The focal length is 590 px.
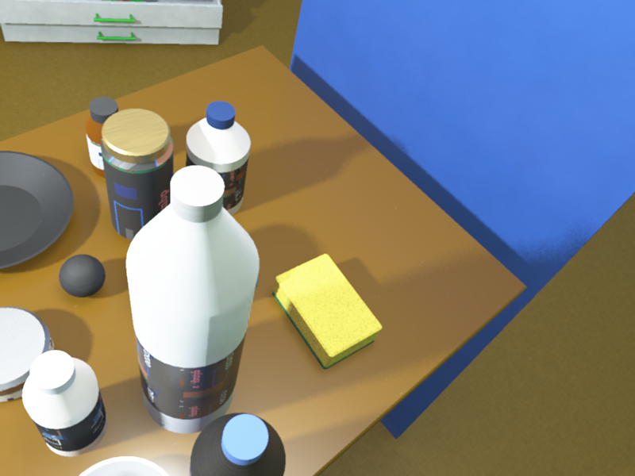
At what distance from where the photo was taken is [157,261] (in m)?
0.36

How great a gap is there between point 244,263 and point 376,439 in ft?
3.65

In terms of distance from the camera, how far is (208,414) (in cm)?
53.0

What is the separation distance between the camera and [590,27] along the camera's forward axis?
2.028 feet

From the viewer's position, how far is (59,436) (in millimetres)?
482

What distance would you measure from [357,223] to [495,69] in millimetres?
255

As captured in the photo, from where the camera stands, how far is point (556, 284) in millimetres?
1762

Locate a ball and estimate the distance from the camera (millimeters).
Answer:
[82, 275], 587 millimeters

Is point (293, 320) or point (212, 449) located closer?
point (212, 449)

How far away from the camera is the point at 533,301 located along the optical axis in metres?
1.71

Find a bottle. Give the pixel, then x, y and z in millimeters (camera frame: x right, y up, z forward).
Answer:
[191,302], at (-79, -40, 368)

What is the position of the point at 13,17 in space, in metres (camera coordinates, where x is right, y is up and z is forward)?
(-0.931, 0.676, 1.799)

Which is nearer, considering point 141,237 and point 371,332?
point 141,237

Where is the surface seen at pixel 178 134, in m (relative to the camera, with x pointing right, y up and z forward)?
(-0.184, 0.137, 0.779)

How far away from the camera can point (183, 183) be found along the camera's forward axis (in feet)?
1.10

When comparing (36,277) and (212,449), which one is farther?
(36,277)

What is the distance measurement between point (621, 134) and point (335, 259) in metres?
0.35

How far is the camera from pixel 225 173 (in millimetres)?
646

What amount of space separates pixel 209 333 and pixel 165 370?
0.07m
